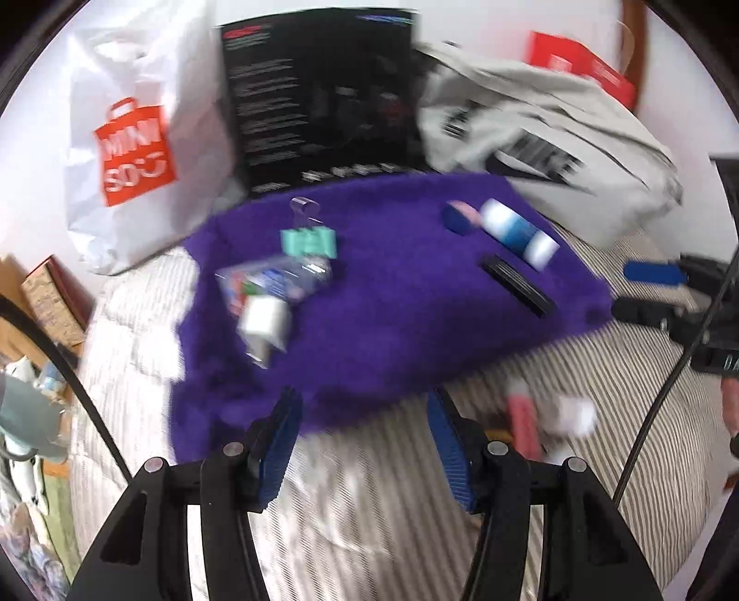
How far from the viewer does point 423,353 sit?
0.195 metres

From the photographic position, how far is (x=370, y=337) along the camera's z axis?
0.202 m

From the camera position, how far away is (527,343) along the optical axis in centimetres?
17.7

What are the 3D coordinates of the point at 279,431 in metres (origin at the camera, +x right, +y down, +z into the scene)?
(-0.029, 0.037, 0.087)

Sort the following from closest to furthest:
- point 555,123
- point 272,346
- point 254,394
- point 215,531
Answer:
point 215,531, point 254,394, point 272,346, point 555,123

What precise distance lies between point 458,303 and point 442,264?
0.045m

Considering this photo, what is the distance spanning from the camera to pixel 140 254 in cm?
24.9

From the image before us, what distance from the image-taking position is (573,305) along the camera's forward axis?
0.175m

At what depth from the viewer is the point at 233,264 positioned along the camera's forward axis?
0.762 feet

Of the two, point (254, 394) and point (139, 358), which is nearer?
point (254, 394)

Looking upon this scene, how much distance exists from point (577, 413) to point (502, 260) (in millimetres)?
149

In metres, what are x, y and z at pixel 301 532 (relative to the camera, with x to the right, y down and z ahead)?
(-0.038, 0.126, 0.131)

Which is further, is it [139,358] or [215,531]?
[139,358]

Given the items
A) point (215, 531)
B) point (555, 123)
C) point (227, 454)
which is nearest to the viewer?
point (215, 531)

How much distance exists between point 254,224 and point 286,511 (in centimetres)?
24.6

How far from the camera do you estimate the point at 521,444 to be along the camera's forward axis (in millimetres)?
148

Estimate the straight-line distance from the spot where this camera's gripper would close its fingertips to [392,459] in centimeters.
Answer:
6.0

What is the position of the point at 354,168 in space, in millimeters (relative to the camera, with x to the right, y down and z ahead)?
(-14, -192, 320)

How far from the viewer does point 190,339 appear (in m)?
0.164

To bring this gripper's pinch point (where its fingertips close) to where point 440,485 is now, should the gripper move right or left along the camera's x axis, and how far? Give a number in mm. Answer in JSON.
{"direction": "right", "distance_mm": 46}

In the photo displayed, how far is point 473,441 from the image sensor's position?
8.0 centimetres

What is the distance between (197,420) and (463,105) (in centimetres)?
41.2

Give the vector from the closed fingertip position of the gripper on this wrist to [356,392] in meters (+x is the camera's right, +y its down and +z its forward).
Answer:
(-0.005, 0.007, 0.032)

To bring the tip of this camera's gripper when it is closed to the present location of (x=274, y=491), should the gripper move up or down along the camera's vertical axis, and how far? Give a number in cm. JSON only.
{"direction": "down", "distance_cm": 1.8}

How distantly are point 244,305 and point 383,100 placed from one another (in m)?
0.271

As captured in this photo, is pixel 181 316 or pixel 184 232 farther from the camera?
pixel 184 232

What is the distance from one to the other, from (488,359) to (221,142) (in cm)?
33.1
